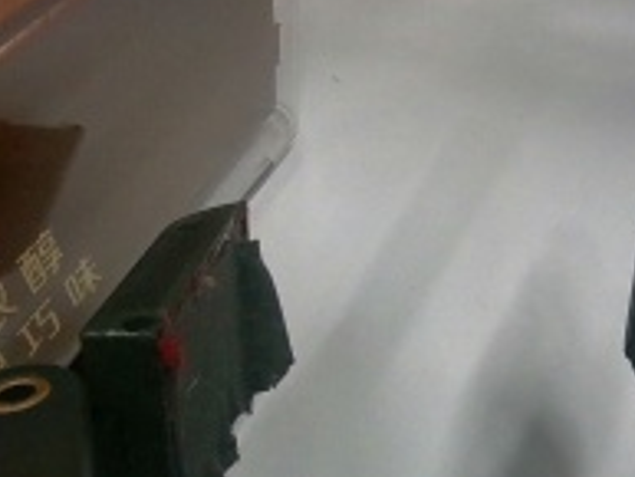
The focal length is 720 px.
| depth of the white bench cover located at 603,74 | 6.7 inches |
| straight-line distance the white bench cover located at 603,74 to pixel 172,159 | 4.4 inches |
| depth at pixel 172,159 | 4.5 inches |
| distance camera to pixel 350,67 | 6.6 inches |
